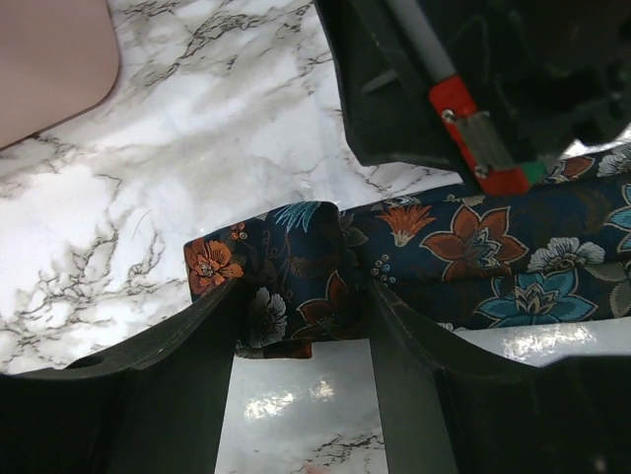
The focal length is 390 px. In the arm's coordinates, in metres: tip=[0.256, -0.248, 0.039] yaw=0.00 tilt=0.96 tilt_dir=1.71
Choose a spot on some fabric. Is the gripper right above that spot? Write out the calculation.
Fabric: at (296, 286)
Spot straight below the gripper: (301, 290)
Error right in the image: about 0.005 m
Error up in the image: about 0.002 m
Image right, in the arm's axes = (cos(yaw), sin(yaw)) = (cos(0.00), sin(0.00)) = (1.000, 0.000)
Image up, in the arm's axes = (-sin(yaw), cos(yaw)) = (0.000, 1.000)
Move = error right * image right + error up * image up = 0.005 * (1.000, 0.000) + 0.002 * (0.000, 1.000) = (0.005, 0.002) m
Target = tip + move = (0.256, -0.248) + (0.005, 0.002) = (0.261, -0.246) m
Length of the move = sqrt(0.005^2 + 0.002^2) = 0.005 m
Lined up (within 0.02 m)? 0.005 < 0.02, so yes
